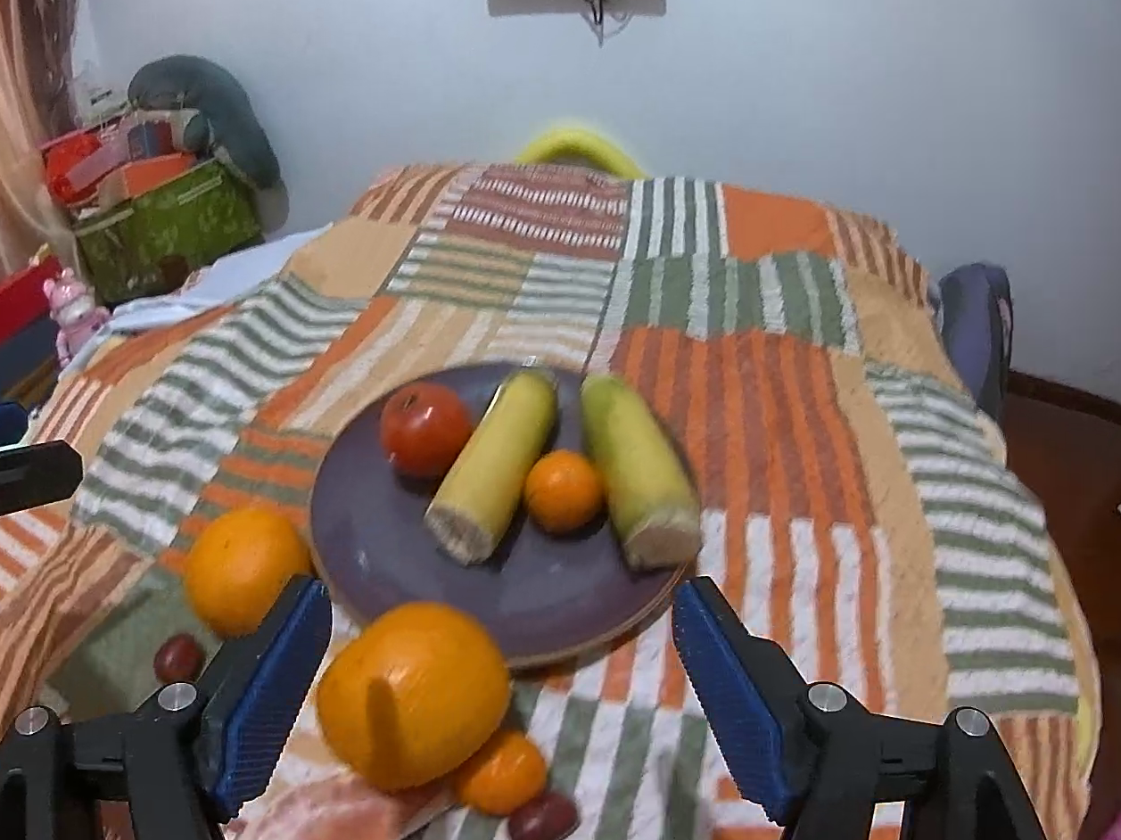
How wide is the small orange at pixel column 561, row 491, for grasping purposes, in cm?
3.8 cm.

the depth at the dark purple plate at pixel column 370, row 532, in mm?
267 mm.

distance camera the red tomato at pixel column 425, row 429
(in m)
0.268 m.

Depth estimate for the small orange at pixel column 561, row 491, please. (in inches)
9.9 in.

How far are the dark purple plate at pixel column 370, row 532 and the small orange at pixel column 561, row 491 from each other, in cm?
9.6 cm.

